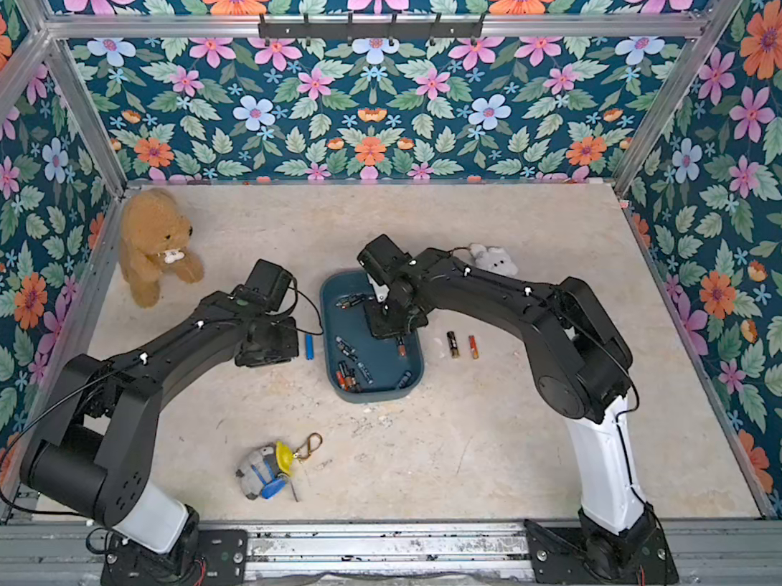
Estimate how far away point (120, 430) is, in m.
0.449
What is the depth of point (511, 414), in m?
0.889
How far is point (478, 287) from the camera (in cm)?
65.8
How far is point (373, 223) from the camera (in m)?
1.158
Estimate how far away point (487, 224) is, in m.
1.155
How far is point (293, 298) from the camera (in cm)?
79.7
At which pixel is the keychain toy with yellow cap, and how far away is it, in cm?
(263, 470), 78.6 cm
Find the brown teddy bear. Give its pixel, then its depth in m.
(155, 234), 0.911 m
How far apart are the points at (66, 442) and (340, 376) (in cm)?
51.8
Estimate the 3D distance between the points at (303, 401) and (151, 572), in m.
0.324
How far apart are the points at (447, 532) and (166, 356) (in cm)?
53.3
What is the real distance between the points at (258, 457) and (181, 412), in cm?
18.4
